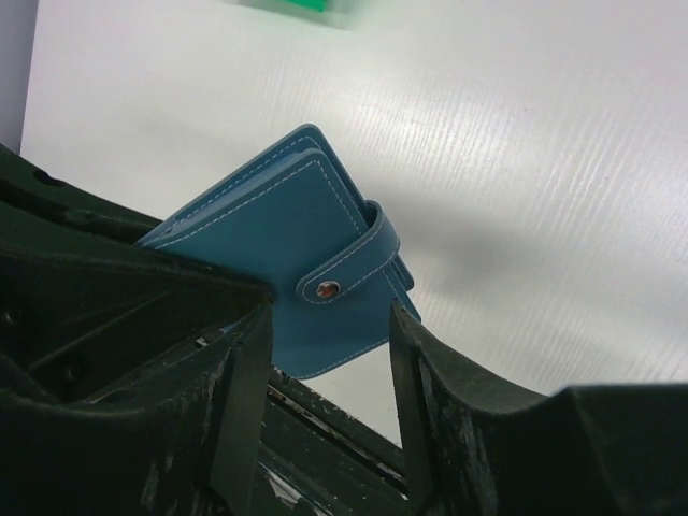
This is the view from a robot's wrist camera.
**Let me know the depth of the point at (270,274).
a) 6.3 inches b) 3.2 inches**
a)

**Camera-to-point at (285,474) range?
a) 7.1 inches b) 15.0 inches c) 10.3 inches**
b)

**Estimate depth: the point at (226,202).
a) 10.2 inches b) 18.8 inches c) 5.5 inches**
c)

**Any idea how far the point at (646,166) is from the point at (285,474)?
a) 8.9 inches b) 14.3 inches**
b)

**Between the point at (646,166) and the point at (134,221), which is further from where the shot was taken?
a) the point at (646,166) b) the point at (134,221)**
a)

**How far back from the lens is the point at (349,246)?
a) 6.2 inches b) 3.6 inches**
a)

